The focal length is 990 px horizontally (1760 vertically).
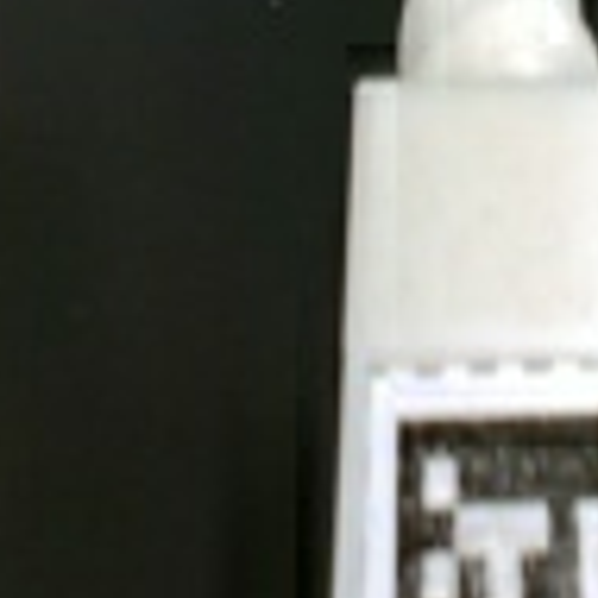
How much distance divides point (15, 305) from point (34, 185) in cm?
1.1

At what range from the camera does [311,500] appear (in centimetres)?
11.4

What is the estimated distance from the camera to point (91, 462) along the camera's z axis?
12.1 centimetres

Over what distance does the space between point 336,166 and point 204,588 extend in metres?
0.036

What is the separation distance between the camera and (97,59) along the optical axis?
143 mm

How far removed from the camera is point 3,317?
0.130 m

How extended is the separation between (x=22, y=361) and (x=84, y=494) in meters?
0.014

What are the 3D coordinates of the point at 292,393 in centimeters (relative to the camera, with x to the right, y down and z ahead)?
(-0.1, 0.6, 12.0)

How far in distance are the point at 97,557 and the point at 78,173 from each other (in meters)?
0.033

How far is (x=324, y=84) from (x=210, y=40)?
1.7 centimetres

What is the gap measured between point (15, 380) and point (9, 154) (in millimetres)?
21

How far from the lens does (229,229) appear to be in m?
0.130

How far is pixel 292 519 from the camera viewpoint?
0.374 feet

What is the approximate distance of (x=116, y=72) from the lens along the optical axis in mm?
142

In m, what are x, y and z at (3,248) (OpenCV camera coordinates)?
(-0.037, -0.004, 0.133)

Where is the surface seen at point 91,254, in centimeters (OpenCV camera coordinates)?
(-2.6, -0.3, 13.1)

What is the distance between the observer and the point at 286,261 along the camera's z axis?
0.127 m

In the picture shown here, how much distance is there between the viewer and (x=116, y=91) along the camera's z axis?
14.1 centimetres
